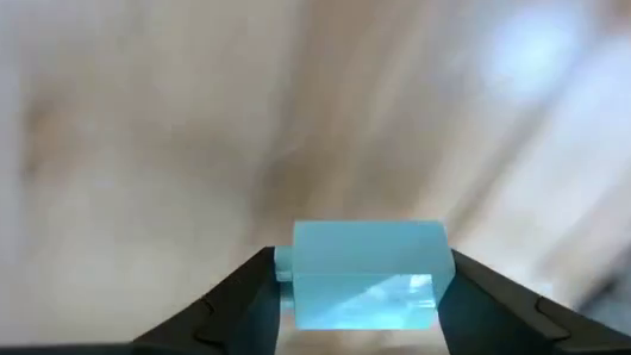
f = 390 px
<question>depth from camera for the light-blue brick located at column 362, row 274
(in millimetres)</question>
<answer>Approximately 86 millimetres</answer>
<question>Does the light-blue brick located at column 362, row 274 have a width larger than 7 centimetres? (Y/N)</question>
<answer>N</answer>
